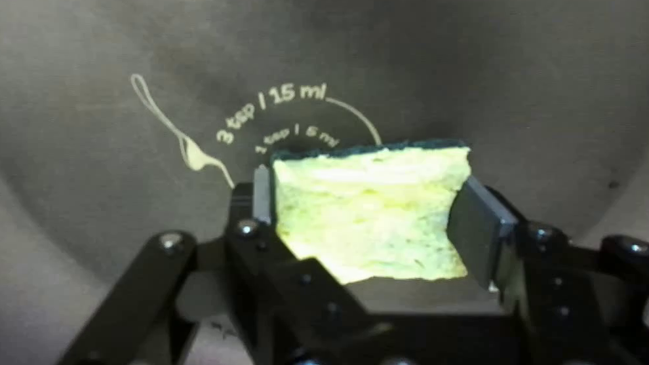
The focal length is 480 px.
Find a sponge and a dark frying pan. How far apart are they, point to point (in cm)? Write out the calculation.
Sponge: pixel (363, 197), depth ~ 15.6 cm
Dark frying pan: pixel (98, 48), depth ~ 15.1 cm
Offset across the image ~ 9.6 cm
Depth offset = 15.6 - 15.1 = 0.5 cm
Distance = sqrt(offset across the image**2 + depth offset**2) = sqrt(9.6**2 + 0.5**2) = 9.6 cm
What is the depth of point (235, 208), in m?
0.138
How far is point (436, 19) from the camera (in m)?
0.138
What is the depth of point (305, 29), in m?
0.143
